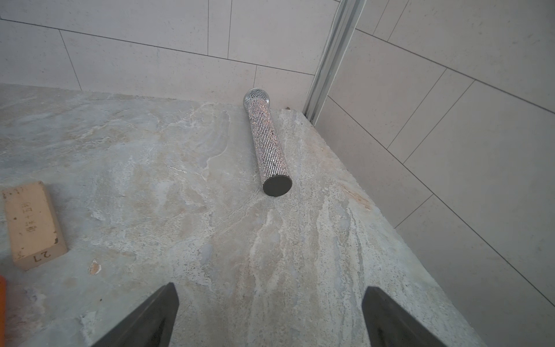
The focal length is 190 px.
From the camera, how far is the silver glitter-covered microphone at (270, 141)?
about 27.4 centimetres
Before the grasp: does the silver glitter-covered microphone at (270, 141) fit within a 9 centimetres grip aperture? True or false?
true
